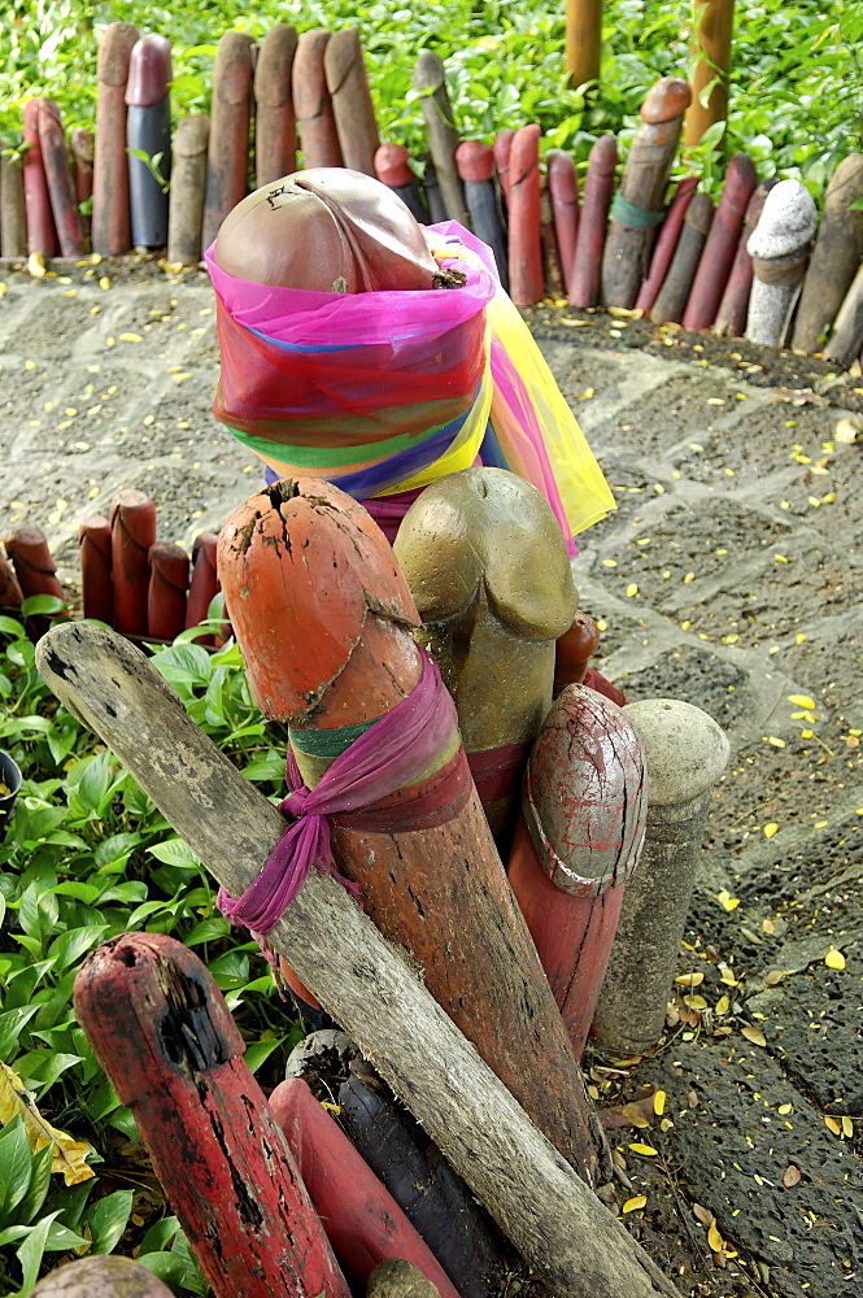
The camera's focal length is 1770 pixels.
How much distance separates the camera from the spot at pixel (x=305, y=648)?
around 1.692 m
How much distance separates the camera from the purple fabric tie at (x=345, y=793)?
around 1.763 m
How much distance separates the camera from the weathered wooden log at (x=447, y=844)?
around 1.836 m
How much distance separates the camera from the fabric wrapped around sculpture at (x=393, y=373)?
around 1.982 m
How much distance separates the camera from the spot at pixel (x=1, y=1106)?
around 2.148 m
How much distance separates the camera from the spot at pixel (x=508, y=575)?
around 1.863 m
